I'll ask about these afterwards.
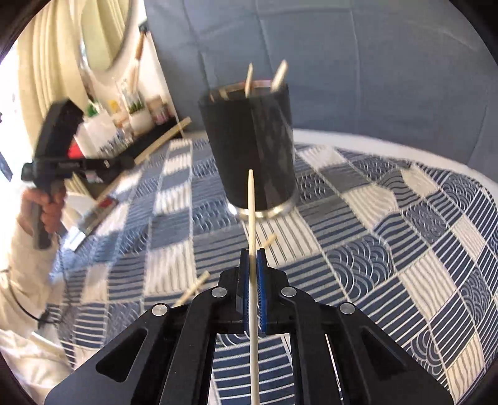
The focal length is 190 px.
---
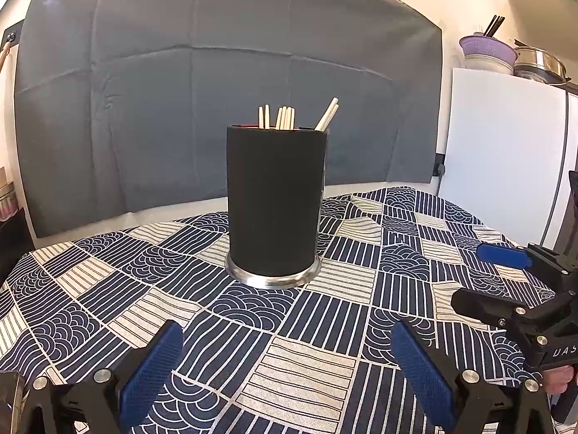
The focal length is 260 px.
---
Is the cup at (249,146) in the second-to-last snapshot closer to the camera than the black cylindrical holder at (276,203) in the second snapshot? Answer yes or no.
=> yes
